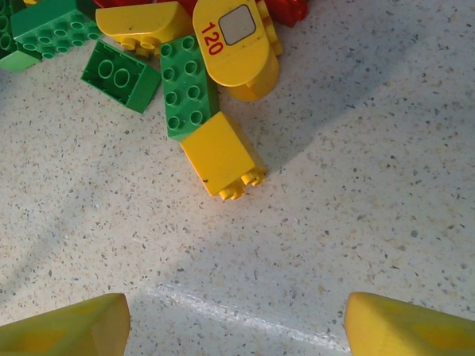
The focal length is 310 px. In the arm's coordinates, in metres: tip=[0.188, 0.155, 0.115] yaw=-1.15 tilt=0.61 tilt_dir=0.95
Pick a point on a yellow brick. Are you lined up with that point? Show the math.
Yellow brick: pixel (221, 153)
Where the gripper would land if lowered straight down: (292, 258)
Error right in the image ≈ -0.034 m
Error up in the image ≈ 0.062 m
Image right, in the arm's axes = (cos(yaw), sin(yaw)) = (cos(-1.15), sin(-1.15)) = (0.408, -0.913)
Image up, in the arm's axes = (-sin(yaw), cos(yaw)) = (0.913, 0.408)
Move = error right × image right + error up × image up = -0.034 × (0.408, -0.913) + 0.062 × (0.913, 0.408) = (0.043, 0.056) m
New position = tip + move = (0.188, 0.155) + (0.043, 0.056) = (0.231, 0.211) m
Length of the move = √(0.043² + 0.056²) = 0.071 m
Lined up (within 0.02 m)? 0.071 ≥ 0.02, so no
